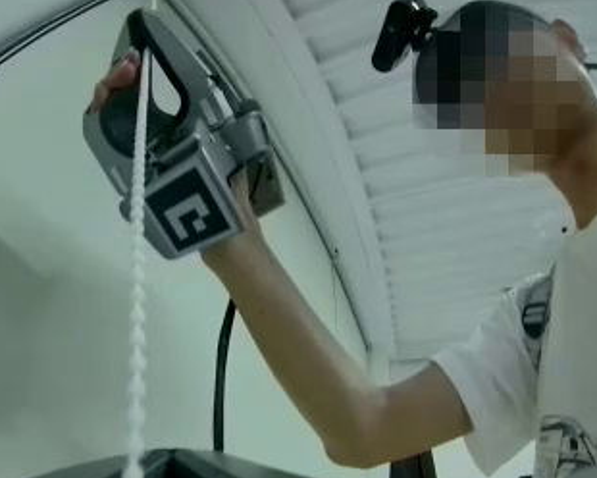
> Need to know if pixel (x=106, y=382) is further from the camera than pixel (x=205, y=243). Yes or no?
yes
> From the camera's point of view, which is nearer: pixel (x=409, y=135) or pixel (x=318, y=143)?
Pixel (x=318, y=143) is closer to the camera.
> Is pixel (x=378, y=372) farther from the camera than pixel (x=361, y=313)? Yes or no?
yes
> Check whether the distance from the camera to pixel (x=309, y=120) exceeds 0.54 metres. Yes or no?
yes
